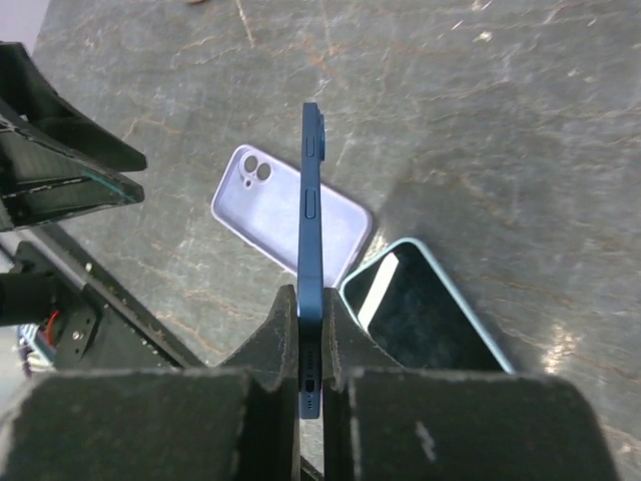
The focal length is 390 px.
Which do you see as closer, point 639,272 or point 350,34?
point 639,272

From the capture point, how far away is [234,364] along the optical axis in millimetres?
79

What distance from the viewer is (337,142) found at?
0.33 metres

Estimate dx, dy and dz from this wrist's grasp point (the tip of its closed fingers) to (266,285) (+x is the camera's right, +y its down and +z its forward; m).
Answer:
(-0.044, 0.018, 0.200)

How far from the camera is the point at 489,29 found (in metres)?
0.28

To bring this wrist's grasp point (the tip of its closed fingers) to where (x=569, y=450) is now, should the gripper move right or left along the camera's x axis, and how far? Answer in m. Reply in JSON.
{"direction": "right", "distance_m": 0.022}

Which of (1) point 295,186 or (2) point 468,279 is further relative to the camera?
(1) point 295,186

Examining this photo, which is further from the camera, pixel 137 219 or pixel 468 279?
pixel 137 219

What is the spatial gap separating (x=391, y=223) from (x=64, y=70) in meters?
0.51

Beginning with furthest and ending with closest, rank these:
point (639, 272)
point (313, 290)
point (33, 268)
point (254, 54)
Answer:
point (33, 268)
point (254, 54)
point (639, 272)
point (313, 290)

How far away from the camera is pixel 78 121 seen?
0.31 metres

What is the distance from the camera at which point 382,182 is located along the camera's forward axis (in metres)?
0.30

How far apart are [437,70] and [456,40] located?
0.96 inches

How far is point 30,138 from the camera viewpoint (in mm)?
233

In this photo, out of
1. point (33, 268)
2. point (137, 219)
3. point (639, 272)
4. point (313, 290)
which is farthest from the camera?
point (33, 268)

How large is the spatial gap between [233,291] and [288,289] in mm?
237

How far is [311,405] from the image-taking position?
11.3 cm

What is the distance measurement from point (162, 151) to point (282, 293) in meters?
0.35

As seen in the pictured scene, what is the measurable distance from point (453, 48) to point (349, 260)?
175 millimetres

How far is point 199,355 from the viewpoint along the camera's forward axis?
0.38m

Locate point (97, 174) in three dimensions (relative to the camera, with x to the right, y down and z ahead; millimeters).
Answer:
(-149, -45, 263)

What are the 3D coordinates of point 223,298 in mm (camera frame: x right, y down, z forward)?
(-90, 54, 371)

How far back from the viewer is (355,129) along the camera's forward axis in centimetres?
31.9

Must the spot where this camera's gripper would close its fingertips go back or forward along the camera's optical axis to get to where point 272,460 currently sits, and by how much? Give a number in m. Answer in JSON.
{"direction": "back", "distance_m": 0.093}

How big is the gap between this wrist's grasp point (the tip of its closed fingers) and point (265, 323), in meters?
0.05

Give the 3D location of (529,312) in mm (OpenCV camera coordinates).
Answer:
(137, 46, 252)

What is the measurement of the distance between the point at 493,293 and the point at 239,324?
0.22 m
